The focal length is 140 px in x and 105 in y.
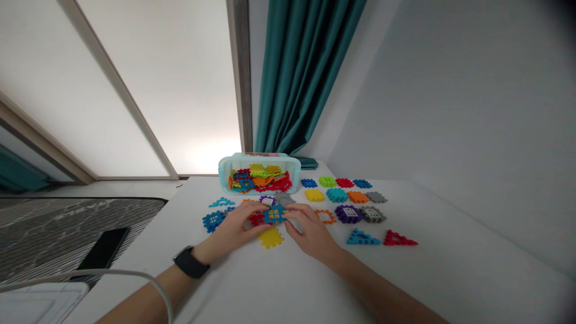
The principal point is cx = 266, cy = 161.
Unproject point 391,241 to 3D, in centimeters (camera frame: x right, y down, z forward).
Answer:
(29.9, 25.3, 33.6)

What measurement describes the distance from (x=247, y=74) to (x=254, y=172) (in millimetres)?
743

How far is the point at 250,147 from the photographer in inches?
44.22

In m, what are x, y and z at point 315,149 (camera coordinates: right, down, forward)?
(0.415, -0.138, 1.188)

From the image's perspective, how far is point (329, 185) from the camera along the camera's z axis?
0.512 metres

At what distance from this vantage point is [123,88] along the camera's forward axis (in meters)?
0.849

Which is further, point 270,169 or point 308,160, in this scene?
point 308,160

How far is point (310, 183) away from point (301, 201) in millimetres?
111

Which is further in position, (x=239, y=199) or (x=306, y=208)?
(x=239, y=199)

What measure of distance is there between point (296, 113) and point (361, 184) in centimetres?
61.5

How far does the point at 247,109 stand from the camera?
0.918 meters

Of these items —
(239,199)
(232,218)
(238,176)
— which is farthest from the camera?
(238,176)

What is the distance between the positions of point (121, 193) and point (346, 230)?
1753 mm

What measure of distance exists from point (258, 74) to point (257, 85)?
6.8 centimetres

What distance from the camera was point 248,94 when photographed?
85.1 cm

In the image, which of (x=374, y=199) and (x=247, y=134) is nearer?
(x=374, y=199)

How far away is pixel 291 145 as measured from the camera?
95.1cm

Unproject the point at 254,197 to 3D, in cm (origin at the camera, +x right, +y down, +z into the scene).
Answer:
(-3.7, 15.6, 46.1)

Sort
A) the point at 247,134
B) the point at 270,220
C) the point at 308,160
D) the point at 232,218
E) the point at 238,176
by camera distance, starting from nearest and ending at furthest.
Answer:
the point at 232,218, the point at 270,220, the point at 238,176, the point at 247,134, the point at 308,160

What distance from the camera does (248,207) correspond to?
0.953 feet

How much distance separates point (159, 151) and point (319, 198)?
143.2 centimetres

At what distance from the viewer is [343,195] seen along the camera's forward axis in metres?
0.450

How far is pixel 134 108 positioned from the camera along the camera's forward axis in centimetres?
94.3
